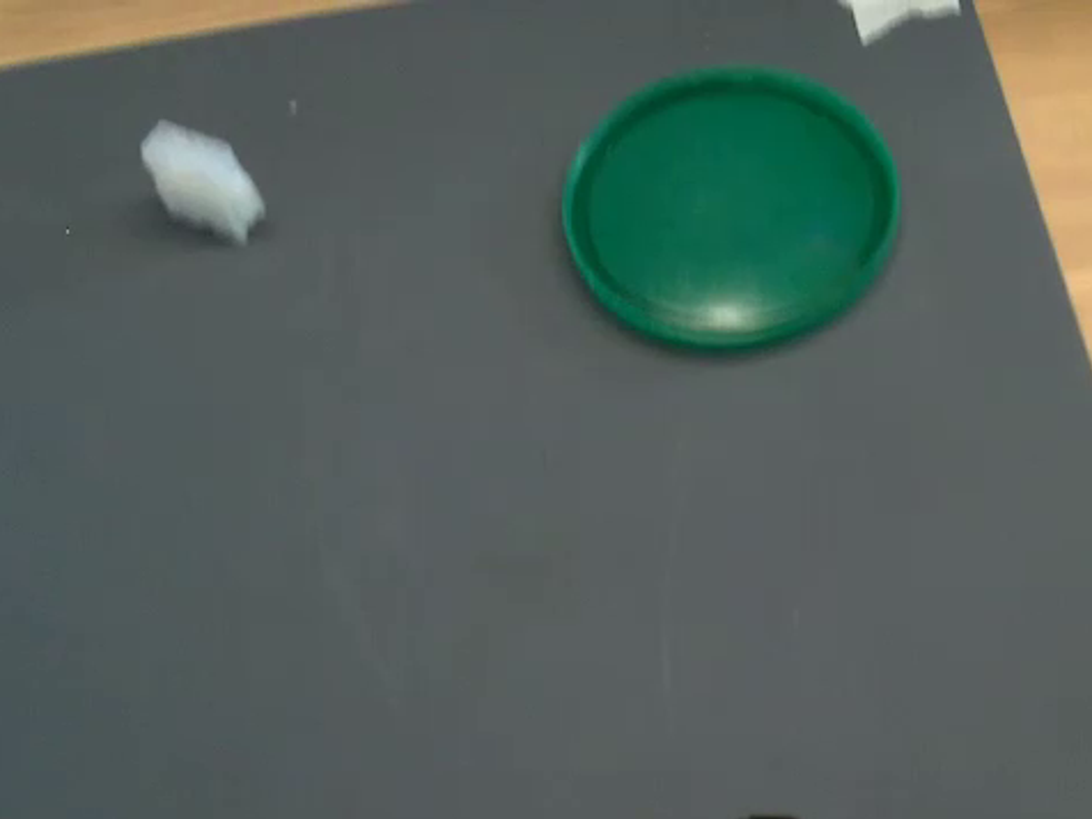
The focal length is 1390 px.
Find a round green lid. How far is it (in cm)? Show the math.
Pixel: (728, 203)
Endpoints: (563, 208), (898, 208)
Size in pixels = 898 - 563 = 335 px
Actual size ≈ 8.8 cm
Distance from the camera = focal length × actual size / size in pixels = 1390 × 8.8 / 335 = 36.5 cm
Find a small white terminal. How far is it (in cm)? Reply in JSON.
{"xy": [203, 180], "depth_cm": 36.6}
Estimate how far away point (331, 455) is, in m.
0.35
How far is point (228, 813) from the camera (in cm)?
31.2
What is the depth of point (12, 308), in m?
0.38
